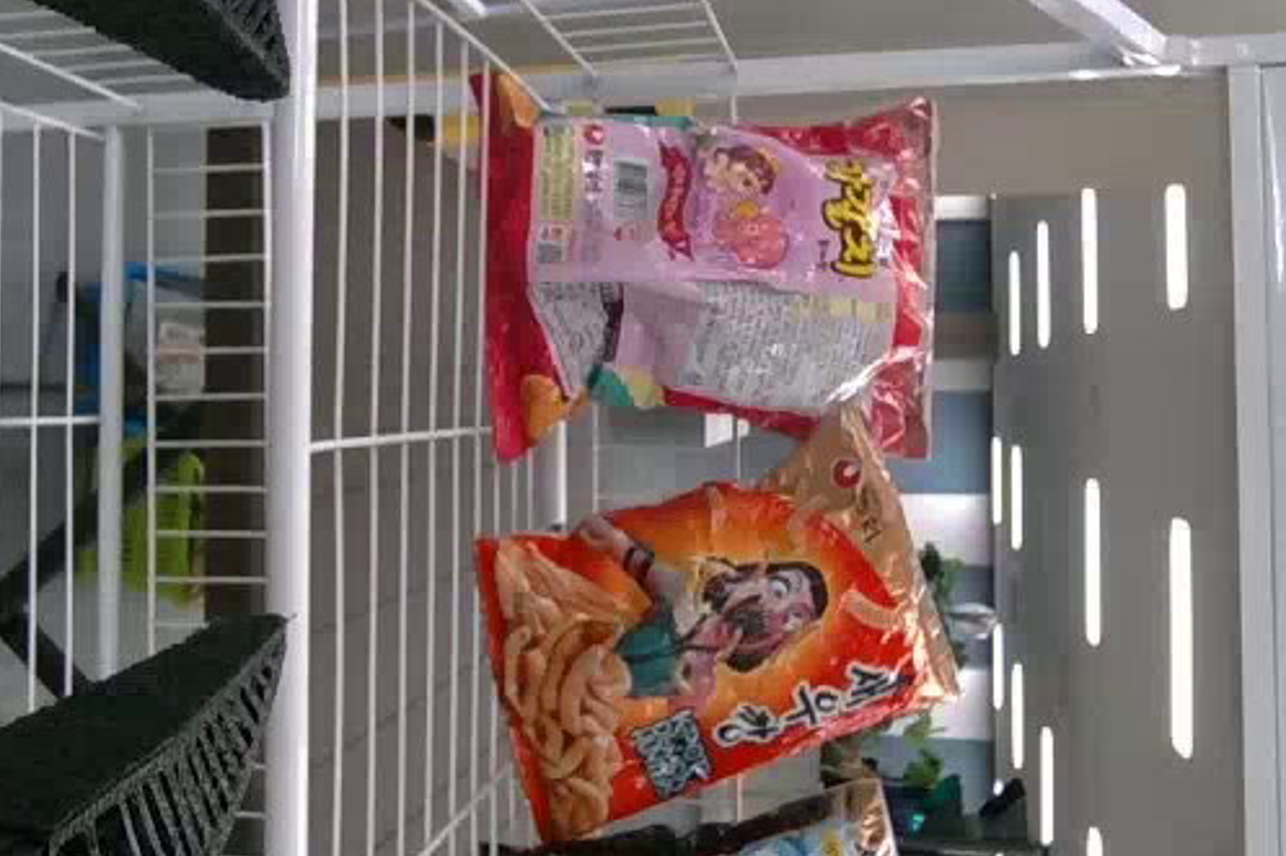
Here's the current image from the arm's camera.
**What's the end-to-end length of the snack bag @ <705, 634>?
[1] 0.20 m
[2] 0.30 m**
1

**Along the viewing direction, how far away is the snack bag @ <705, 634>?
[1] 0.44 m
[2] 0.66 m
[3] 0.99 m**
1

